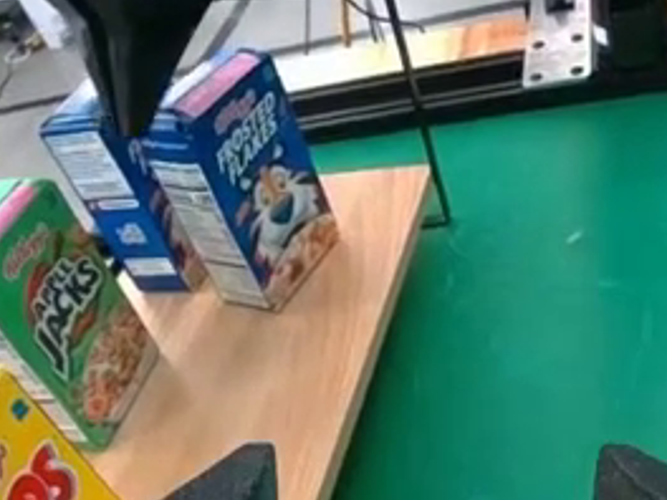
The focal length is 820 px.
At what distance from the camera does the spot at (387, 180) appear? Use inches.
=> 21.0 inches.
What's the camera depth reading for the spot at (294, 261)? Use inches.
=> 18.5 inches.
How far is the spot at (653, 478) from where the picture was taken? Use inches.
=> 3.5 inches.
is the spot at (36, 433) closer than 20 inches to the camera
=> Yes.
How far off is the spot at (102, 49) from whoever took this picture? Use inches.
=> 14.6 inches.
